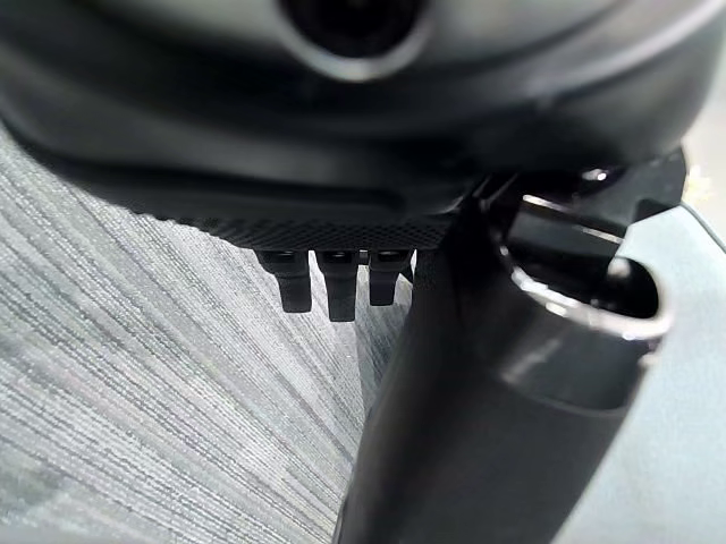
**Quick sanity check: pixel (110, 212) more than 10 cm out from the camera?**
Yes

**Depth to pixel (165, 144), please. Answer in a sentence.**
Along the camera's viewing axis, pixel (165, 144) is 5.2 cm out.

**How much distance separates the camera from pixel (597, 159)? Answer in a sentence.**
Seen from the camera, pixel (597, 159) lies at a depth of 5.7 cm.

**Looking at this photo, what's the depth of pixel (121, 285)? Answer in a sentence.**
In this image, the depth of pixel (121, 285) is roughly 24.4 cm.

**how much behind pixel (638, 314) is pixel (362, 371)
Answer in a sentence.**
The depth of pixel (362, 371) exceeds that of pixel (638, 314) by 47.5 cm.

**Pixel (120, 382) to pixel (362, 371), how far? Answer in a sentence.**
Taking depth into account, pixel (120, 382) and pixel (362, 371) are 34.2 cm apart.

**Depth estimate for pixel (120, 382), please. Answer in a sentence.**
As far as I can tell, pixel (120, 382) is 23.8 cm from the camera.

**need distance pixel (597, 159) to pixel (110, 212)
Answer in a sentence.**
Measured point to point, pixel (597, 159) and pixel (110, 212) are 29.5 cm apart.

